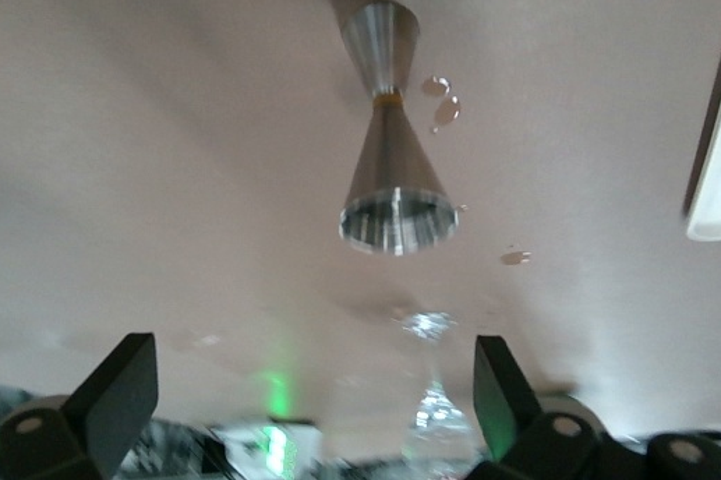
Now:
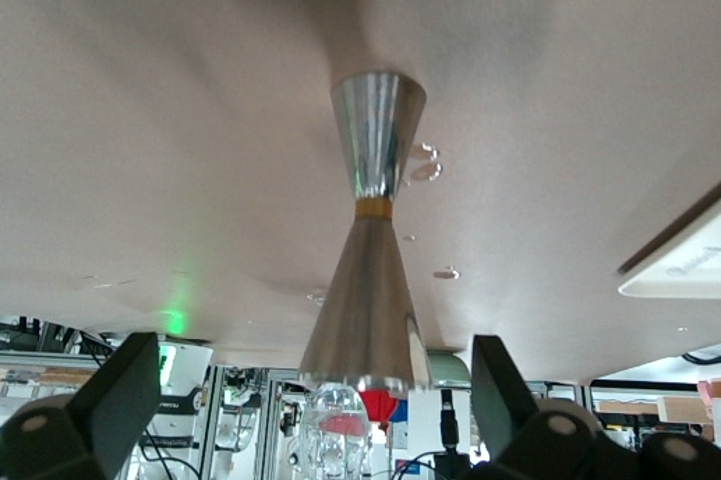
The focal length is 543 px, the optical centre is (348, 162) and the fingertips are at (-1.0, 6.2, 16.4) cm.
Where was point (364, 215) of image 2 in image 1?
[378, 105]
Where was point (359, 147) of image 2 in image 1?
[366, 60]
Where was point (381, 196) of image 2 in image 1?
[391, 93]
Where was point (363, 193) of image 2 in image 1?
[375, 93]
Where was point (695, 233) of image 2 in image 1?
out of view
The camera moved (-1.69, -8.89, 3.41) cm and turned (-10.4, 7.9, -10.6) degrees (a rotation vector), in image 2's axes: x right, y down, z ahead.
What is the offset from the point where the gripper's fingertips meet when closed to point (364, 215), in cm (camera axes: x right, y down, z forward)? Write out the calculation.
In image 1: (378, 105)
Lens distortion: small
With the camera's turn undone = (378, 105) rotated by (10.4, -7.9, 10.6) degrees = (323, 2)
Parallax in y = 2 - 215 = -213 px
Pixels from centre = 2 - 162 = -160 px
Depth = (focal length * move down - pixels from centre * move ahead) / parallax = (543 * (-8.89) - (-160) * 3.41) / (-213) = (-4827.27 - (-545.6)) / (-213) = -4281.67 / (-213) = 20.1 cm
Right of the camera = (x - centre x) * depth / focal length = (364 - 348) * 20.1 / 543 = 0.6 cm
Down from the camera = (y - centre y) * depth / focal length = (215 - 162) * 20.1 / 543 = 2.0 cm
From the fingertips = (right, down, depth) - fingertips = (0.6, 2.0, 20.1) - (-1.0, 6.2, 16.4) = (1.6, -4.2, 3.7) cm
Would the fingertips close on that exact spot? no
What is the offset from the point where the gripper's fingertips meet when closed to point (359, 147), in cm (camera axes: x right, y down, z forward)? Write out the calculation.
In image 1: (366, 60)
Lens distortion: small
With the camera's turn undone = (366, 60) rotated by (10.4, -7.9, 10.6) degrees = (319, -49)
Parallax in y = -49 - 147 = -196 px
Pixels from centre = -49 - 162 = -211 px
Depth = (focal length * move down - pixels from centre * move ahead) / parallax = (543 * (-8.89) - (-211) * 3.41) / (-196) = (-4827.27 - (-719.51)) / (-196) = -4107.76 / (-196) = 21.0 cm
Right of the camera = (x - centre x) * depth / focal length = (359 - 348) * 21.0 / 543 = 0.4 cm
Down from the camera = (y - centre y) * depth / focal length = (147 - 162) * 21.0 / 543 = -0.6 cm
From the fingertips = (right, down, depth) - fingertips = (0.4, -0.6, 21.0) - (-1.0, 6.2, 16.4) = (1.4, -6.8, 4.6) cm
Would the fingertips close on that exact spot? no
